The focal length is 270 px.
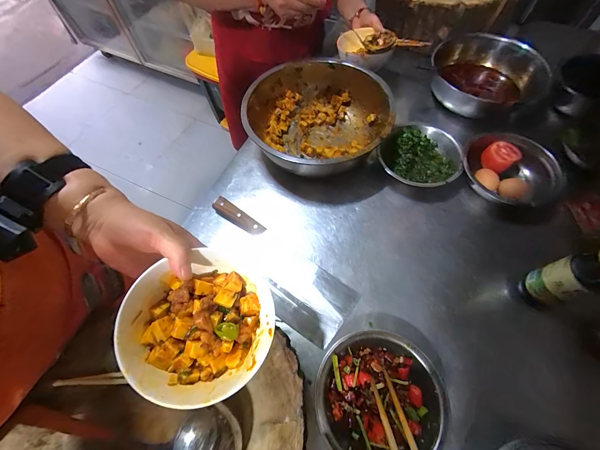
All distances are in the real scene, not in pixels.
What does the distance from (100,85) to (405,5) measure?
215.4 centimetres

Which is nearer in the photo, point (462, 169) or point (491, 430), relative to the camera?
point (491, 430)

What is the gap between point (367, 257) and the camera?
1.625 ft

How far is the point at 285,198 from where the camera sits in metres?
0.56

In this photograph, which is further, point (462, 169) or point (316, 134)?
point (316, 134)

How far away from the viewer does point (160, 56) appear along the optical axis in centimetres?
168.3

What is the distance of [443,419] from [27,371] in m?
0.50

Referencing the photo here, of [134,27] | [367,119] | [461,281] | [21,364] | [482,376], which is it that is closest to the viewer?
[21,364]

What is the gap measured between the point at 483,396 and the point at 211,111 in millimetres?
1799

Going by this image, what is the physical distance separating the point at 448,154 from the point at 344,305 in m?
0.40

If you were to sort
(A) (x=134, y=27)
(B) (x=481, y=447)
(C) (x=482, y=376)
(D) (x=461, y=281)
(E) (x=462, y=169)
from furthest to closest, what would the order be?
(A) (x=134, y=27) → (E) (x=462, y=169) → (D) (x=461, y=281) → (C) (x=482, y=376) → (B) (x=481, y=447)

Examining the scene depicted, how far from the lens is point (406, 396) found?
380 mm

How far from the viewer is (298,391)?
1.040 feet

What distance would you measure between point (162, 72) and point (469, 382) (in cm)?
222.0

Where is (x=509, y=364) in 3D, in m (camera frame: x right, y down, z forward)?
(0.318, 0.211, 0.403)

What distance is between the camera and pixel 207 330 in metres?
0.26

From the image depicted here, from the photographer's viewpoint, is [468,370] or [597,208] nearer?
[468,370]

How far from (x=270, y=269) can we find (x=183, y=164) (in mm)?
1667

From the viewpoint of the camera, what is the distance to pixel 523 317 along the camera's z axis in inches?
16.98

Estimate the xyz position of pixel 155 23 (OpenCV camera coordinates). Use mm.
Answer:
(-843, -1177, 1547)

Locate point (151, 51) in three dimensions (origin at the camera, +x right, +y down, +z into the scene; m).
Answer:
(-0.937, -1.098, 1.678)

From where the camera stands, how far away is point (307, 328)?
17.34 inches

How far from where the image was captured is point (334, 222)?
0.53 meters
